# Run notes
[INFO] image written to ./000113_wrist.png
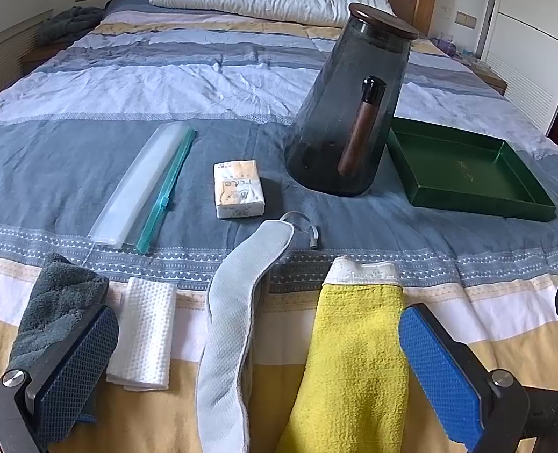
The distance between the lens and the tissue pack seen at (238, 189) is 37.2 centimetres.
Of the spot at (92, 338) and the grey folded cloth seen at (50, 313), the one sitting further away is the grey folded cloth seen at (50, 313).
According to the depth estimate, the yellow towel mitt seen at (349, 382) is 21.9 centimetres from the camera.
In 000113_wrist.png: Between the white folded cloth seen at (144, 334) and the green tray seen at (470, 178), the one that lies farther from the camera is the green tray.
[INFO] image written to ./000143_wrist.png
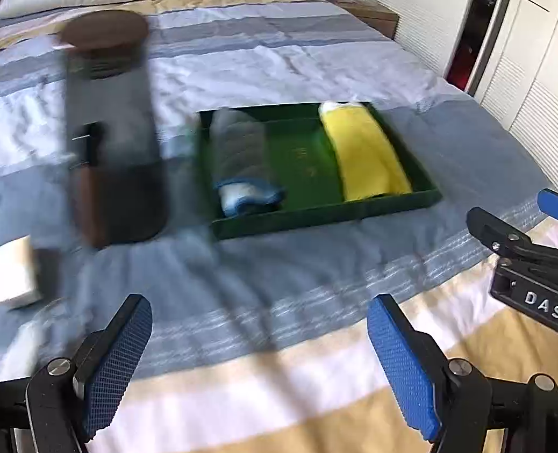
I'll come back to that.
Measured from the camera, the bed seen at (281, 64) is 67.7 centimetres away.
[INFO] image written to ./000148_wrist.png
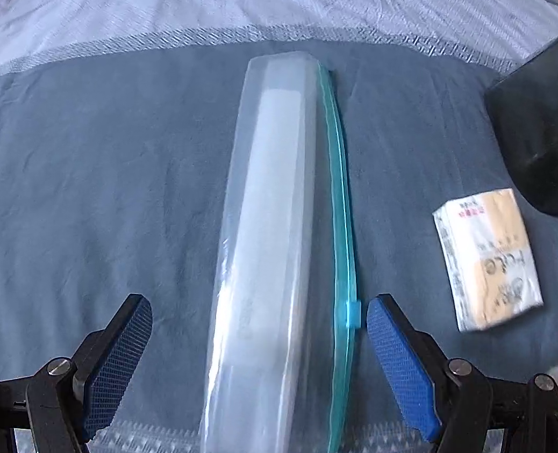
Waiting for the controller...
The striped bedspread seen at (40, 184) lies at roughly 18.3 centimetres from the camera.
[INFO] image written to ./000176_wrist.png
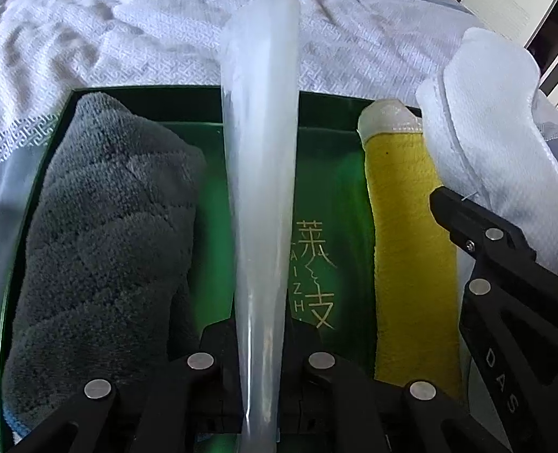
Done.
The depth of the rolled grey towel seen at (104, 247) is 10.7 centimetres.
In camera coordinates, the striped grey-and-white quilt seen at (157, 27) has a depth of 26.6 centimetres.
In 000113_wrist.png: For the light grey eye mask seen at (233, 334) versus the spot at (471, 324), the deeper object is the spot at (471, 324).
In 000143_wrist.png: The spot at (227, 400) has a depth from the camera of 26.2 centimetres.
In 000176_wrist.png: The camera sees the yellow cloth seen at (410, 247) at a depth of 16.1 centimetres.
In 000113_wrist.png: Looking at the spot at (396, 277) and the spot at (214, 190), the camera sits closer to the spot at (396, 277).
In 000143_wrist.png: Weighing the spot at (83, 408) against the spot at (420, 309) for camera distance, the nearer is the spot at (83, 408).
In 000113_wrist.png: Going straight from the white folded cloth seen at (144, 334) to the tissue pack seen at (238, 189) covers 19.0 centimetres.
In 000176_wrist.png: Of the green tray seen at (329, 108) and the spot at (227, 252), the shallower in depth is the spot at (227, 252).
